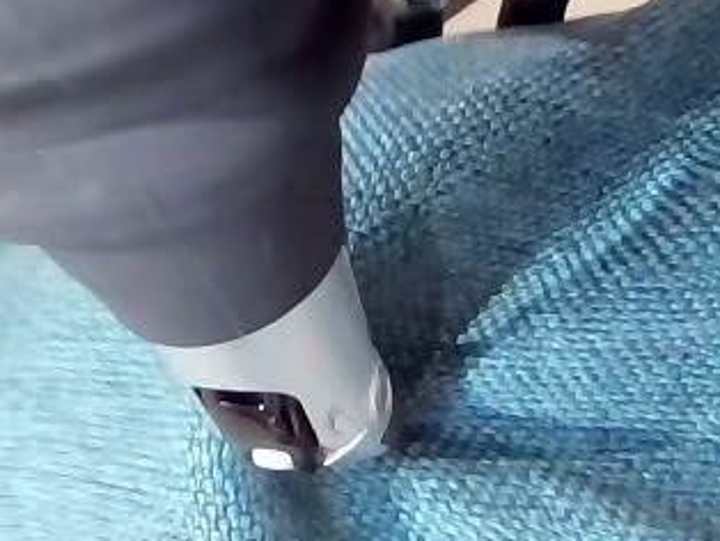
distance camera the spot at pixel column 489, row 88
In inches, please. 3.9 inches
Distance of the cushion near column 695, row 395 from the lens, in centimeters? 8.7 centimeters
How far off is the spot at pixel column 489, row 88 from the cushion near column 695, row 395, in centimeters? 4.8 centimeters
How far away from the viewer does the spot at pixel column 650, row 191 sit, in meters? 0.090 meters
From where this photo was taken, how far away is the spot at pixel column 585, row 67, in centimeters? 9.7 centimeters
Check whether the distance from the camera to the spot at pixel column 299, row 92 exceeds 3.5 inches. No
